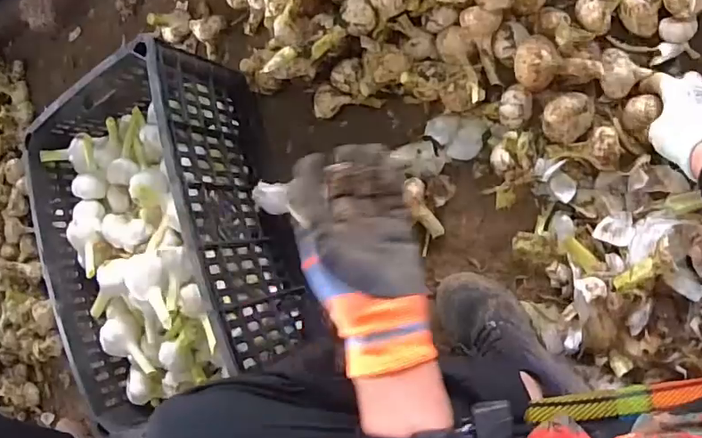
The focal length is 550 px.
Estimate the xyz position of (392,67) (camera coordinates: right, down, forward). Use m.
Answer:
(0.045, -0.177, 0.628)

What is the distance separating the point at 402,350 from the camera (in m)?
0.382

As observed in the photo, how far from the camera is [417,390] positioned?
0.379m

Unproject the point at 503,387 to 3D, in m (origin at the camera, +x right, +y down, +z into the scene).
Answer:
(0.143, 0.169, 0.511)

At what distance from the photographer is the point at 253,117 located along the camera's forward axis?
2.508 feet

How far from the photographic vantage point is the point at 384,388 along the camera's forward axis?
1.241 ft

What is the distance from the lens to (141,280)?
59.7 cm

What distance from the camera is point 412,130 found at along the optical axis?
686mm

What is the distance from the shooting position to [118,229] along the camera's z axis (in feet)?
2.150

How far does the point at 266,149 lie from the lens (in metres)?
0.766

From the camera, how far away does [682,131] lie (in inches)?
18.01
